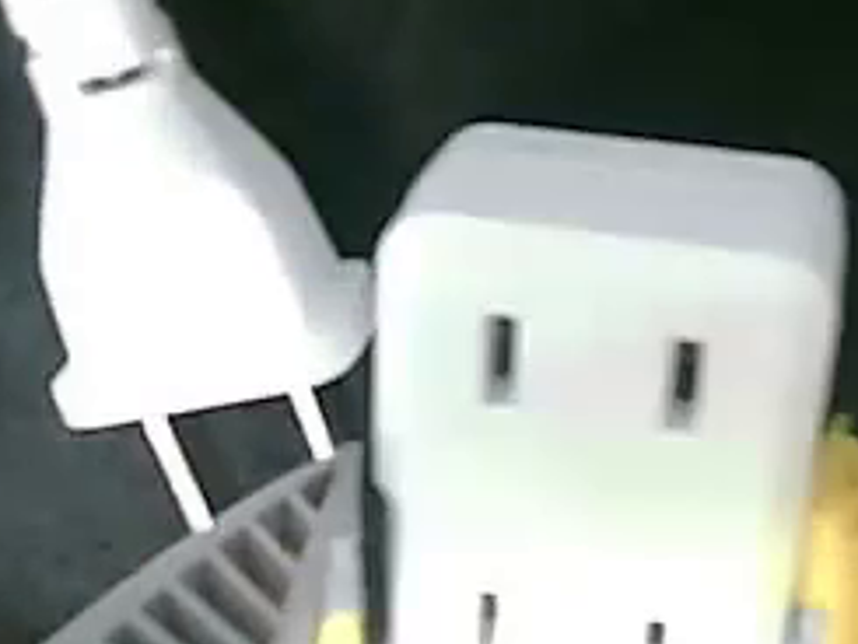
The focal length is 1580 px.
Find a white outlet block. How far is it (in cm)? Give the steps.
Position in the image: (604, 446)
Edges: (376, 461), (801, 509)
Apparent size = √((801 − 376)² + (509 − 461)²) = 428 px
Real size ≈ 3.3 cm
Distance = focal length × real size ÷ apparent size = 1580 × 3.3 ÷ 428 = 12.2 cm
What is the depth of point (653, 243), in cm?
11.1
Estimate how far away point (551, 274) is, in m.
0.113
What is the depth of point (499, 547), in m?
0.123
